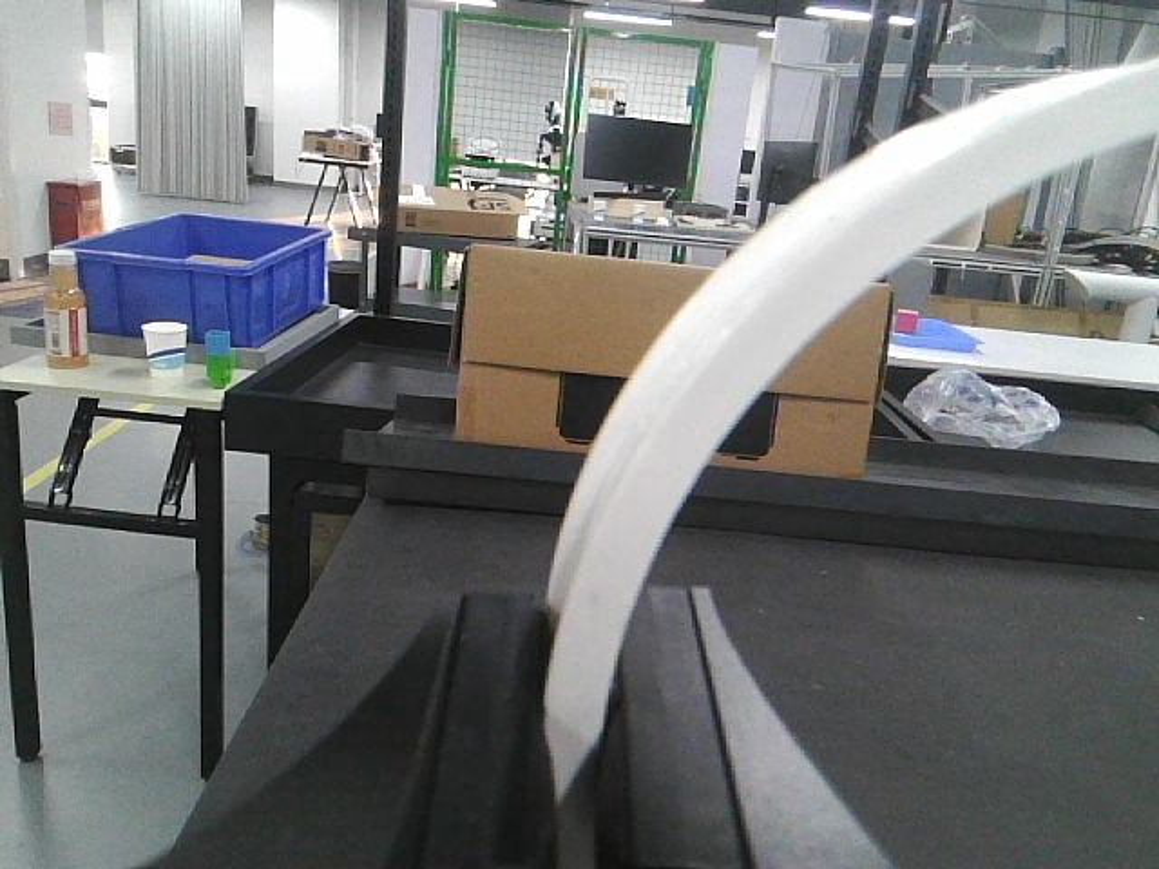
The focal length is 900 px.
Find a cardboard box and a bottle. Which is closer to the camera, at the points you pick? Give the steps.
Cardboard box: pixel (580, 315), depth ~ 95.5 cm
Bottle: pixel (67, 314), depth ~ 138.7 cm
Comparison: 95.5 < 138.7
Closer to the camera: cardboard box
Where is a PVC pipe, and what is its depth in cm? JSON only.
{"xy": [725, 344], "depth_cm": 8.2}
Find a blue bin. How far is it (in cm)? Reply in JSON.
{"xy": [191, 270], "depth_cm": 146.0}
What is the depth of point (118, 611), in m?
1.914
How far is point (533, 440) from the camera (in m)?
0.988
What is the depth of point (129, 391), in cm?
135.4
